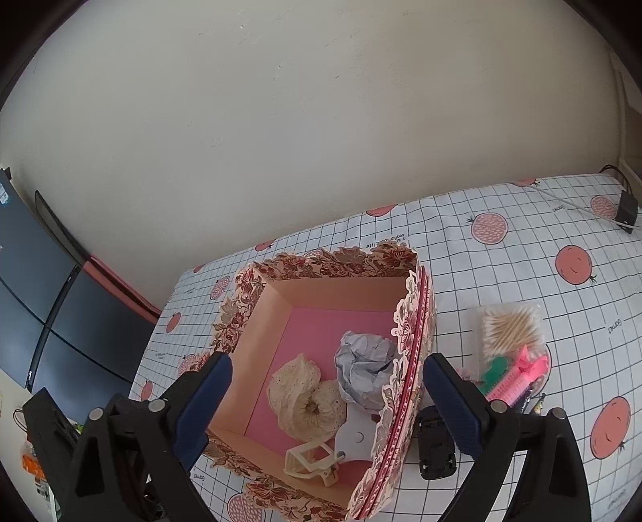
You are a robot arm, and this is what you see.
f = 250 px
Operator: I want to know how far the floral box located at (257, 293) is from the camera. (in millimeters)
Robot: 340 mm.
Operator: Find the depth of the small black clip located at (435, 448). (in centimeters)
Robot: Estimated at 17.1 cm.
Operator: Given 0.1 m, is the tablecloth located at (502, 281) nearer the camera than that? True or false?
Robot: false
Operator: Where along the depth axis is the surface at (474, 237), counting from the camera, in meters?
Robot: The depth is 0.315 m.
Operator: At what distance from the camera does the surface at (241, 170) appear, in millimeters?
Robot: 507 mm.
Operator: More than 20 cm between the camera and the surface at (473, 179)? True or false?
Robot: true
